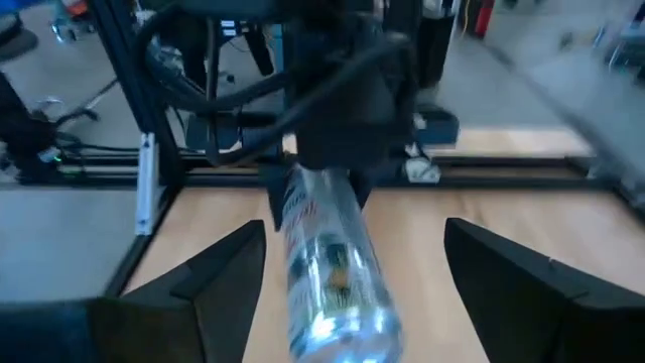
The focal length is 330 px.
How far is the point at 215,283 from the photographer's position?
6.8cm

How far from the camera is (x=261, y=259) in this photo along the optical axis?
0.327 feet

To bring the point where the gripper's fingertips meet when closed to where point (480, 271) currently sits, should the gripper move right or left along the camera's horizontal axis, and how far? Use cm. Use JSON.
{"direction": "right", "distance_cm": 3.0}

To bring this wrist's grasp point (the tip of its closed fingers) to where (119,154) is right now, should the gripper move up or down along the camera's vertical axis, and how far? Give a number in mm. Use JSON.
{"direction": "up", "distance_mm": 70}

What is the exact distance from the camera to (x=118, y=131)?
2199 mm

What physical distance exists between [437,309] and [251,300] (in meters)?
0.345

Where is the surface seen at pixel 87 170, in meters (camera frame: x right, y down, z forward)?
(-0.420, -0.021, 0.575)

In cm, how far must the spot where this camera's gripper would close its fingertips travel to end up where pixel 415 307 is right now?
31.6

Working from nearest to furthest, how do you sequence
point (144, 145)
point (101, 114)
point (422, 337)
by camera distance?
point (422, 337), point (144, 145), point (101, 114)

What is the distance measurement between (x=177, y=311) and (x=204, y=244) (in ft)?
1.422

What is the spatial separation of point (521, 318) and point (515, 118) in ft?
8.403

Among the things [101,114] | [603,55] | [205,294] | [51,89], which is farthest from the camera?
[603,55]

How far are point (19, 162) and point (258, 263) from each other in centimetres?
66.3

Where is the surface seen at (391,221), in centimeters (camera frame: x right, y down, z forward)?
(9.9, 5.7, 48.6)

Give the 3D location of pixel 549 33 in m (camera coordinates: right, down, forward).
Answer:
(2.469, -1.632, 3.551)

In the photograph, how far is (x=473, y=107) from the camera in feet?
7.763

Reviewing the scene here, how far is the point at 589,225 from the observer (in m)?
0.471

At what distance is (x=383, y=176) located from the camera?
0.542 metres

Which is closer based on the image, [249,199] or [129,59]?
[129,59]

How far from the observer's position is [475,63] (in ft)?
9.827

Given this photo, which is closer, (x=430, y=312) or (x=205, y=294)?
(x=205, y=294)

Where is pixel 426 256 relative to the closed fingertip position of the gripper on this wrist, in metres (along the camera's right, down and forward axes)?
(0.126, 0.080, 0.326)

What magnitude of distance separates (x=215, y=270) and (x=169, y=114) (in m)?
0.505

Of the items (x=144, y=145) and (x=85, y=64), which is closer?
(x=144, y=145)

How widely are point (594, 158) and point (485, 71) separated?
8.718ft

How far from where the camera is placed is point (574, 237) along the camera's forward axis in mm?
454

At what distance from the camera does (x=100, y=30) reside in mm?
394
